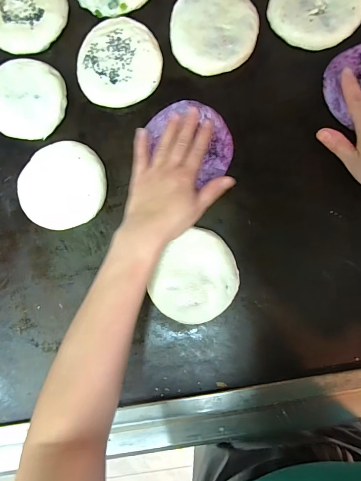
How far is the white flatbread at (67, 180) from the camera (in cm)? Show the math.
Edges: (17, 185), (107, 185)
Physical size ≈ 12.1 cm
Size in the image = 107 - 17 = 90 px
Focal length ≈ 320 px
Distance = focal length × physical size / size in the image = 320 × 12.1 / 90 = 43.0 cm
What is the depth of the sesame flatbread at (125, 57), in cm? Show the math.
Edges: (120, 16), (119, 108)
Physical size ≈ 12.5 cm
Size in the image = √((120 - 119)² + (108 - 16)²) = 92 px
Distance = focal length × physical size / size in the image = 320 × 12.5 / 92 = 43.5 cm
